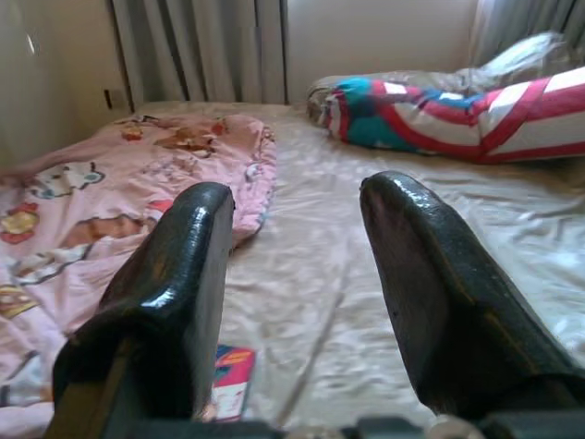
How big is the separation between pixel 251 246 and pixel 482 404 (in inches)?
25.50

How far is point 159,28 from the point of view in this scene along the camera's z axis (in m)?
1.374

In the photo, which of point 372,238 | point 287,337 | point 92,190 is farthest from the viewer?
point 92,190

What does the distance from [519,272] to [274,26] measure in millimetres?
1160

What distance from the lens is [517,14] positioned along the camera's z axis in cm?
129.2

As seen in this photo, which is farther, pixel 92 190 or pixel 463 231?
pixel 92 190

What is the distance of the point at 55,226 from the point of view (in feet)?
2.342

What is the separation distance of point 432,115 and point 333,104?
0.943ft

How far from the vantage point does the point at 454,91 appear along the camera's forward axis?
1218mm

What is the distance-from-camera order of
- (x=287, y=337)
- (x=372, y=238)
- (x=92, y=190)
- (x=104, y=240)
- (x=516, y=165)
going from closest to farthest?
(x=372, y=238)
(x=287, y=337)
(x=104, y=240)
(x=92, y=190)
(x=516, y=165)

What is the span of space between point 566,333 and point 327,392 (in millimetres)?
362

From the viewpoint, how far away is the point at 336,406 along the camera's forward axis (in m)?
0.444

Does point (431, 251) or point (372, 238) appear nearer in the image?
point (431, 251)

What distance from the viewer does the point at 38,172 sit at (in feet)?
2.978

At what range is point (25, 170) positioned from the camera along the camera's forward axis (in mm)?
911

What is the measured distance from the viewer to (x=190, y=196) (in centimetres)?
7.9

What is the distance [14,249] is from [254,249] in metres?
0.424

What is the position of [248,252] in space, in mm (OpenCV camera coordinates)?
(-84, 62, 691)

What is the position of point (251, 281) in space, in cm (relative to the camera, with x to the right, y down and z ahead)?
(-6.9, 10.4, 62.4)

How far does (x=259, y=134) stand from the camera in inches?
41.33

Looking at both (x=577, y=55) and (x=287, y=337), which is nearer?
(x=287, y=337)

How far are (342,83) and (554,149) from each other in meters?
0.593

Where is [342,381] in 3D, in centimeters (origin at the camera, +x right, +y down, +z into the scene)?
(6.3, 20.5, 47.3)
